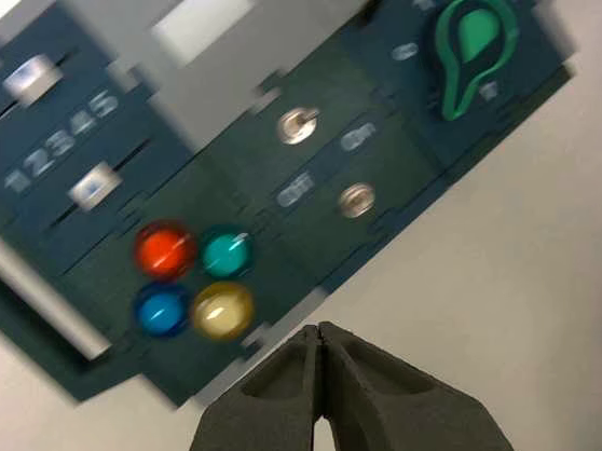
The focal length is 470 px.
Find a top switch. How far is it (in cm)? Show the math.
Position in the image: (299, 124)
Endpoints: (277, 126), (316, 126)
Size in the image = 316 - 277 = 39 px
Real size ~ 2.1 cm
Distance from the camera = focal length * real size / size in the image = 470 * 2.1 / 39 = 25.3 cm
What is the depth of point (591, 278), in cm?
39.1
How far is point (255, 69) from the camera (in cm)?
24.8
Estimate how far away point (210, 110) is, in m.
0.247
